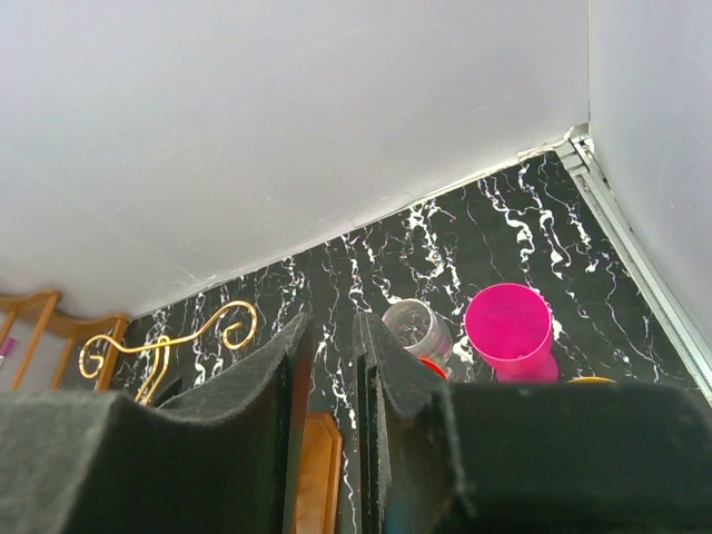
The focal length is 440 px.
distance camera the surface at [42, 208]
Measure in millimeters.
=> 728 millimeters.
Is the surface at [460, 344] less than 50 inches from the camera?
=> Yes.
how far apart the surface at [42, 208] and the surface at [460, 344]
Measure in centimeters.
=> 71.3 centimeters.
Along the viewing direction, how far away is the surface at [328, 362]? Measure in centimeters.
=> 69.2 centimeters.
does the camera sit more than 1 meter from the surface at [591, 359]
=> No.
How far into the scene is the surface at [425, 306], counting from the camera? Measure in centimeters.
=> 46.3 centimeters.
